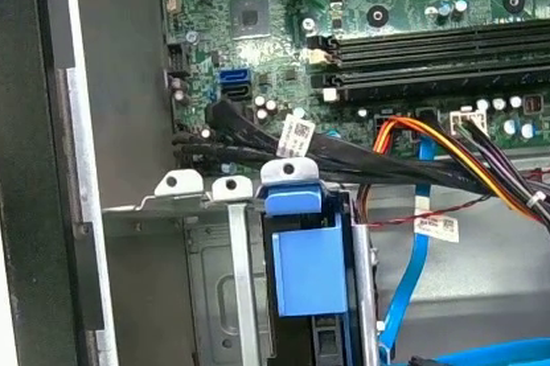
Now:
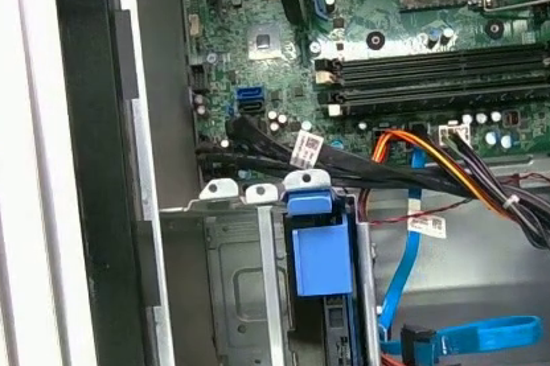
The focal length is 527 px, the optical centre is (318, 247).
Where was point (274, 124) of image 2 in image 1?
[261, 112]
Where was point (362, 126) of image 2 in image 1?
[363, 113]
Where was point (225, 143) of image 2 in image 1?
[206, 133]
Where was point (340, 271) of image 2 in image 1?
[332, 282]
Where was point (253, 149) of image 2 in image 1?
[236, 140]
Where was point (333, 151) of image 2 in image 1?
[327, 140]
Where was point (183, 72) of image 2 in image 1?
[159, 52]
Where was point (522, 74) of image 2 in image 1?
[546, 54]
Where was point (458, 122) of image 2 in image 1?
[472, 108]
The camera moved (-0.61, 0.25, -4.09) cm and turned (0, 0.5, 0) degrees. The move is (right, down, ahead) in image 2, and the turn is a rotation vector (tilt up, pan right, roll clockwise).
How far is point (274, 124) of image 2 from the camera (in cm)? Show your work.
Match in image 1: (261, 112)
Lens distortion: small
Corrected for the turn = (261, 112) rotated by (0, -0.5, 0) degrees = (256, 112)
Parallax in x = 256 - 274 = -18 px
Pixels from centre = 256 - 318 = -62 px
Depth = (focal length * move right - pixels from centre * move ahead) / parallax = (527 * (-0.61) - (-62) * (-4.09)) / (-18) = (-321.47 - 253.58) / (-18) = -575.05 / (-18) = 31.9 cm
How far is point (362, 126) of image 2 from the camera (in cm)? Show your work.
Match in image 1: (363, 113)
Lens distortion: small
Corrected for the turn = (363, 113) rotated by (0, -0.5, 0) degrees = (358, 113)
Parallax in y = 113 - 126 = -13 px
Pixels from centre = 113 - 247 = -134 px
Depth = (focal length * move down - pixels from centre * move ahead) / parallax = (527 * 0.25 - (-134) * (-4.09)) / (-13) = (131.75 - 548.06) / (-13) = -416.31 / (-13) = 32.0 cm
